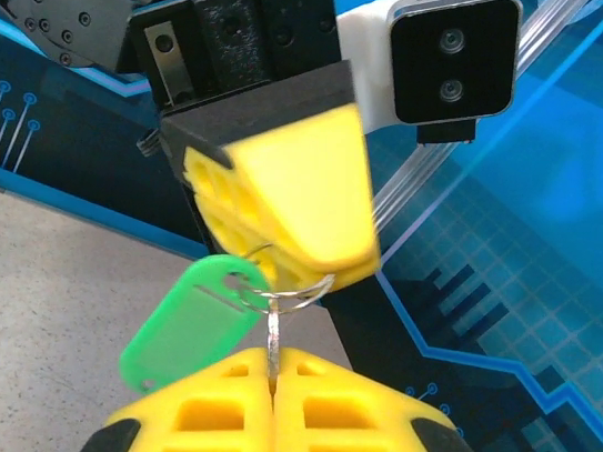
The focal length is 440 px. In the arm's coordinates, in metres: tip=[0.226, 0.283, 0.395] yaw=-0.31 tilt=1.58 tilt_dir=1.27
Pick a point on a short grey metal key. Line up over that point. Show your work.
Short grey metal key: pixel (273, 337)
Spot straight below the gripper: below the image
Offset right in the image ≈ -0.006 m
Offset up in the image ≈ -0.001 m
Image right, in the arm's axes = (cos(yaw), sin(yaw)) = (cos(-0.31), sin(-0.31)) = (0.952, -0.305)
Image up, in the arm's axes = (-sin(yaw), cos(yaw)) = (0.305, 0.952)
Move = offset right * image right + offset up * image up = -0.006 * (0.952, -0.305) + (-0.001) * (0.305, 0.952) = (-0.006, 0.001) m
Target = tip + move = (0.226, 0.283) + (-0.006, 0.001) = (0.220, 0.284) m
Distance to move = sqrt((-0.006)^2 + 0.001^2) = 0.006 m
Lined up to begin with (within 0.02 m)? 0.006 < 0.02, so yes
